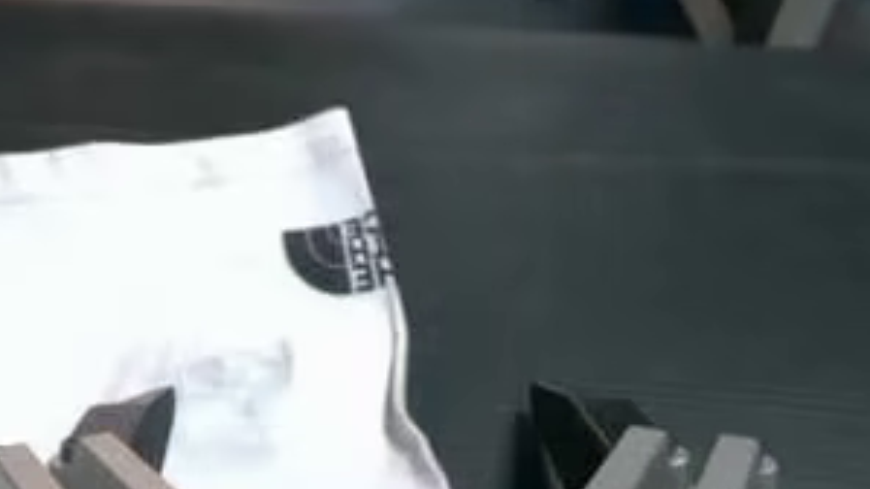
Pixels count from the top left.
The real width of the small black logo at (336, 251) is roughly 2.6 cm.
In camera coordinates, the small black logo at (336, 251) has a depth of 25.6 cm.
